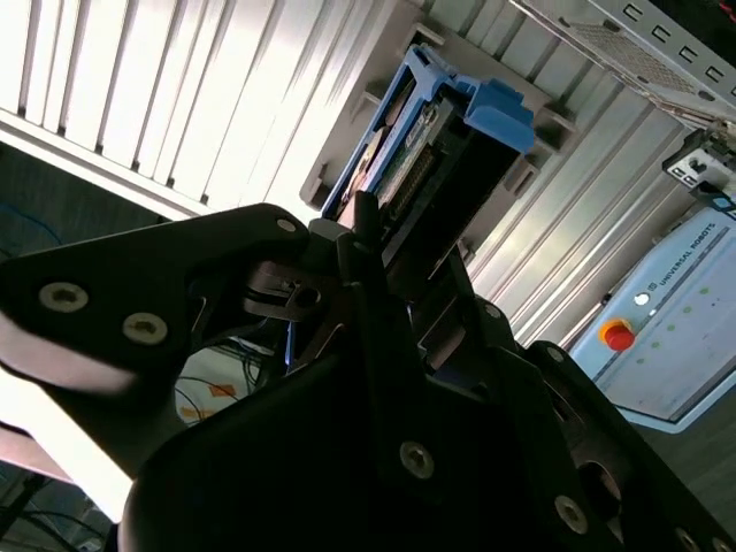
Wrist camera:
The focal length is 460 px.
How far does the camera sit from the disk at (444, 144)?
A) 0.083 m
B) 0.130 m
B
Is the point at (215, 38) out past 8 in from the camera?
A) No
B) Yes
B
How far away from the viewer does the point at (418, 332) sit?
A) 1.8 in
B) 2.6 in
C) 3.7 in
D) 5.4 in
D
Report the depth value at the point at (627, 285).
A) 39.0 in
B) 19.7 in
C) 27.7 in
B
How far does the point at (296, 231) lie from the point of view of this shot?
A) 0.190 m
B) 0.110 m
B
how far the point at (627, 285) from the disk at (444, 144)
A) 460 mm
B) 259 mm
A
